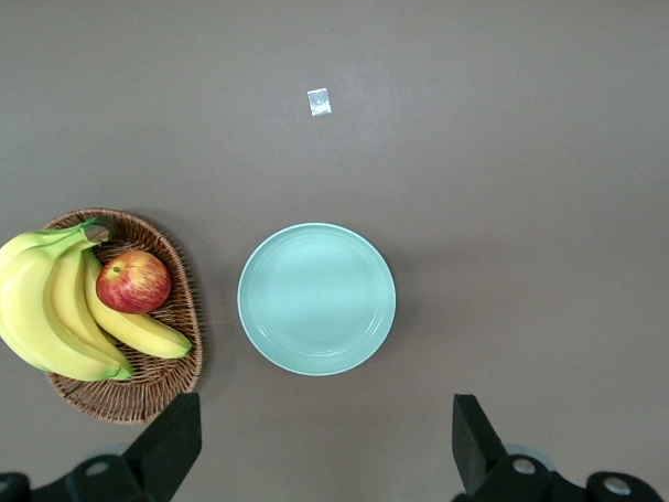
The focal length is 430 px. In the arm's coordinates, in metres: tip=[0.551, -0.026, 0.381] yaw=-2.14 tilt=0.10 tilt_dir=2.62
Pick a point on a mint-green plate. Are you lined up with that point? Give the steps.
Mint-green plate: at (316, 297)
Where the gripper would land: (345, 236)
Offset right in the picture ≈ -0.039 m
Offset up in the picture ≈ -0.081 m
Picture right, in the arm's axes = (cos(yaw), sin(yaw)) = (cos(-2.14), sin(-2.14)) = (-0.539, -0.842)
Picture up, in the arm's axes = (-sin(yaw), cos(yaw)) = (0.842, -0.539)
Move = offset right · picture right + offset up · picture up = -0.039 · (-0.539, -0.842) + (-0.081) · (0.842, -0.539) = (-0.047, 0.076) m
Goal = tip + move = (0.551, -0.026) + (-0.047, 0.076) = (0.504, 0.050) m
Distance to move = √((-0.047)² + 0.076²) = 0.089 m
Lined up (within 0.02 m)? 0.089 ≥ 0.02, so no
